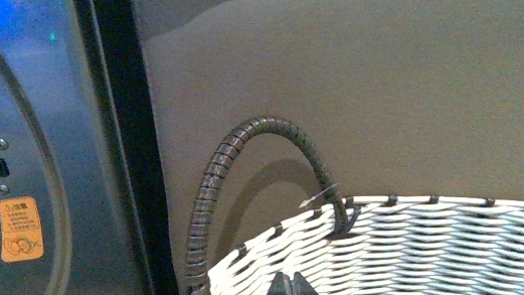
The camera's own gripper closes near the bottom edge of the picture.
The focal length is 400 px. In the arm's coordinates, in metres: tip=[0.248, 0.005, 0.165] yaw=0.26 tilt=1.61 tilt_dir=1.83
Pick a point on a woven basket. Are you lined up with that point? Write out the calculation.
Woven basket: pixel (426, 268)
Where the gripper would land if it went straight down: (277, 282)
Error right in the picture ≈ 0.141 m
Error up in the picture ≈ 0.190 m
Picture right, in the arm's axes = (cos(yaw), sin(yaw)) = (cos(0.26), sin(0.26)) = (0.966, 0.257)
Picture up, in the arm's axes = (-sin(yaw), cos(yaw)) = (-0.257, 0.966)
Move = error right · picture right + error up · picture up = 0.141 · (0.966, 0.257) + 0.190 · (-0.257, 0.966) = (0.087, 0.220) m
Goal = tip + move = (0.248, 0.005) + (0.087, 0.220) = (0.335, 0.225) m
Length of the move = √(0.087² + 0.220²) = 0.237 m
Lined up (within 0.02 m)? 0.237 ≥ 0.02, so no
